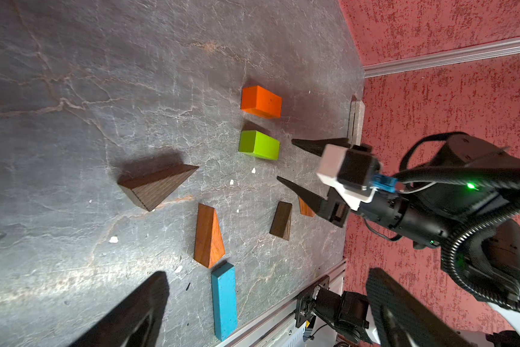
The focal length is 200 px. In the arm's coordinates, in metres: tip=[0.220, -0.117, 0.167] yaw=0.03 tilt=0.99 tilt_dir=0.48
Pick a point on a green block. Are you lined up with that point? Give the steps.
Green block: pixel (259, 145)
Where the gripper would land, going straight down: (130, 212)
Gap right in the picture ≈ 0.151 m
Gap up in the picture ≈ 0.055 m
Picture right, in the arm's axes = (cos(yaw), sin(yaw)) = (cos(0.03), sin(0.03)) = (1.000, 0.030)
Picture up, in the arm's axes = (-sin(yaw), cos(yaw)) = (-0.030, 1.000)
Move = gap right × picture right + gap up × picture up = 0.151 × (1.000, 0.030) + 0.055 × (-0.030, 1.000) = (0.149, 0.060) m
Goal = tip + move = (0.220, -0.117) + (0.149, 0.060) = (0.369, -0.057) m
Length of the move = √(0.149² + 0.060²) = 0.161 m
Lined up (within 0.02 m)? 0.161 ≥ 0.02, so no
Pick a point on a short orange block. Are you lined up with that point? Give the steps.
Short orange block: pixel (261, 102)
Where the gripper would land, going straight down: (130, 212)
Gap right in the picture ≈ 0.154 m
Gap up in the picture ≈ 0.110 m
Picture right, in the arm's axes = (cos(yaw), sin(yaw)) = (cos(0.03), sin(0.03)) = (1.000, 0.030)
Picture up, in the arm's axes = (-sin(yaw), cos(yaw)) = (-0.030, 1.000)
Move = gap right × picture right + gap up × picture up = 0.154 × (1.000, 0.030) + 0.110 × (-0.030, 1.000) = (0.151, 0.115) m
Goal = tip + move = (0.220, -0.117) + (0.151, 0.115) = (0.371, -0.002) m
Length of the move = √(0.151² + 0.115²) = 0.190 m
Lined up (within 0.02 m)? 0.190 ≥ 0.02, so no
